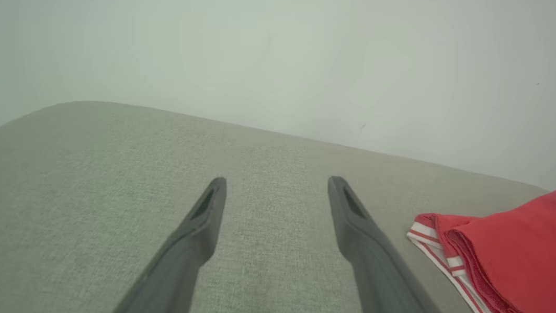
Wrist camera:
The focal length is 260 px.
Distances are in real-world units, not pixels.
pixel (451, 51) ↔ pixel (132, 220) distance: 66.7 centimeters
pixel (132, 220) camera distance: 20.8 centimeters
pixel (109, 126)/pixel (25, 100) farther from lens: Pixel (25, 100)
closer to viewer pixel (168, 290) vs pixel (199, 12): Pixel (168, 290)
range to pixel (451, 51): 55.3 centimeters
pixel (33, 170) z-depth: 23.9 centimeters
